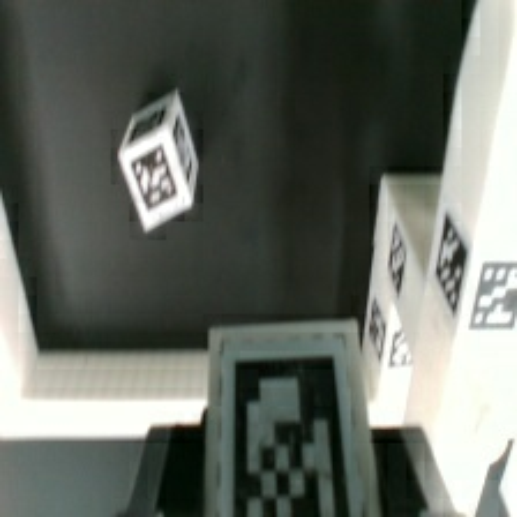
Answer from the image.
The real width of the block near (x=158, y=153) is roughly 4.4 cm.
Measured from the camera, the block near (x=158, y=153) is 20.2 cm away.
